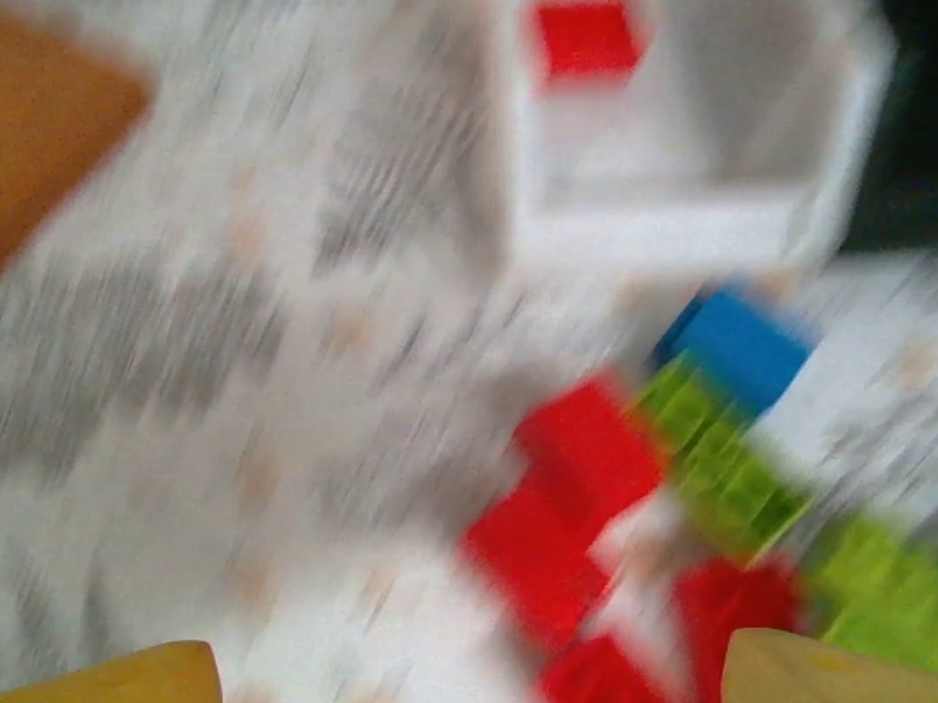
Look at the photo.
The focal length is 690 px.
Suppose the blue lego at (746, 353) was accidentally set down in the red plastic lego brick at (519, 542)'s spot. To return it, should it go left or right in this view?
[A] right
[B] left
A

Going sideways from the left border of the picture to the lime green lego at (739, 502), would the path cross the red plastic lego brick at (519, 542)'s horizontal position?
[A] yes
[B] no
A

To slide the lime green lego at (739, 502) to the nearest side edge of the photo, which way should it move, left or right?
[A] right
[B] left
A

